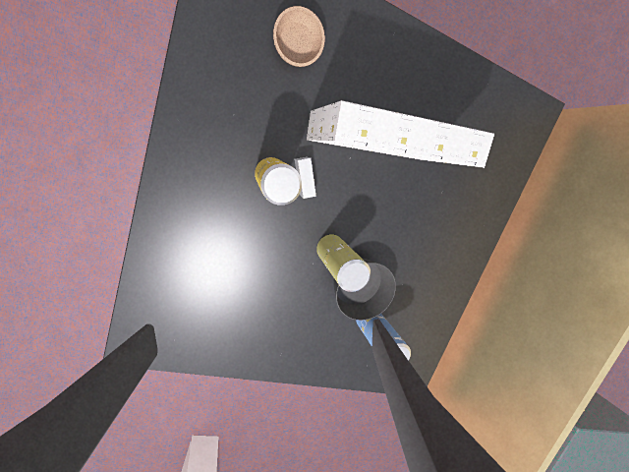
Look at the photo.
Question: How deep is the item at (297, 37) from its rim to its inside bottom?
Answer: 22 mm

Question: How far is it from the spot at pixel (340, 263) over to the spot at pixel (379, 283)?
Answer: 195 mm

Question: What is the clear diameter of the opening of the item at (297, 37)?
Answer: 67 mm

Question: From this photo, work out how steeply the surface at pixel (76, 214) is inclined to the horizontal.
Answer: 0 degrees

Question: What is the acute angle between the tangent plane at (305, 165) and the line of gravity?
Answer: 89 degrees

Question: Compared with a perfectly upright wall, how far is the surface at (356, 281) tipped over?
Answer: 90 degrees

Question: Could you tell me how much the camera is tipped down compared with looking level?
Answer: 68 degrees

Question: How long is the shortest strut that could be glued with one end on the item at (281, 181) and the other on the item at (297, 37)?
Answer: 137 mm

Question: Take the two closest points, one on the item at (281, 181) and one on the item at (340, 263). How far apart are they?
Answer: 122 mm

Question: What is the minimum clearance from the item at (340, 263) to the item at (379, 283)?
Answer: 9 mm

